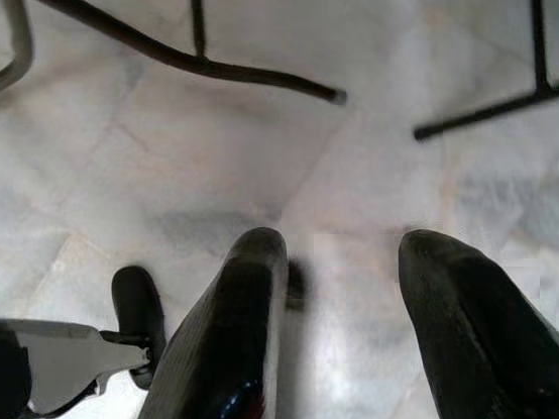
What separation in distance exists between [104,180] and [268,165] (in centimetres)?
27.2

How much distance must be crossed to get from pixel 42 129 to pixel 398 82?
59.6 centimetres

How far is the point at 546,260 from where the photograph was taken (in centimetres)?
63.9

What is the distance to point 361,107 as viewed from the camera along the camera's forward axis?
66.5 cm

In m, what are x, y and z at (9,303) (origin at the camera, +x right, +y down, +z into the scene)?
(-0.441, 0.153, 0.659)

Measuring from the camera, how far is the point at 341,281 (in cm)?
64.3

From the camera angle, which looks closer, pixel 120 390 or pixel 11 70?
pixel 11 70

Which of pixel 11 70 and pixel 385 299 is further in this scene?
pixel 385 299

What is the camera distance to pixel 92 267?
656mm

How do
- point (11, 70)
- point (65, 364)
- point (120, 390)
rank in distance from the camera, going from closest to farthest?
point (65, 364)
point (11, 70)
point (120, 390)

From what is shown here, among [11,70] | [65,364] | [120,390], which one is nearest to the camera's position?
[65,364]

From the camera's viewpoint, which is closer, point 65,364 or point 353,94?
point 65,364

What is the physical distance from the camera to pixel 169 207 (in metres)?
0.660

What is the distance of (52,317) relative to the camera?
652 millimetres

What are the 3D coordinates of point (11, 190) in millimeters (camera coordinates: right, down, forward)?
(-446, -32, 674)

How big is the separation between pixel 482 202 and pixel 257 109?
0.394m

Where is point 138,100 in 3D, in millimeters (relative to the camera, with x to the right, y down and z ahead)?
(-234, -181, 676)

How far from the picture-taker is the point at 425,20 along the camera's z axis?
26.59 inches

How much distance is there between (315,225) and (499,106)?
307 millimetres

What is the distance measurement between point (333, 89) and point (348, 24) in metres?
0.132

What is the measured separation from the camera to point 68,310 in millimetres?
652

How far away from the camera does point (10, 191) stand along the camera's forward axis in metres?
0.674

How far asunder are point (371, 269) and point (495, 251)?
0.659 feet
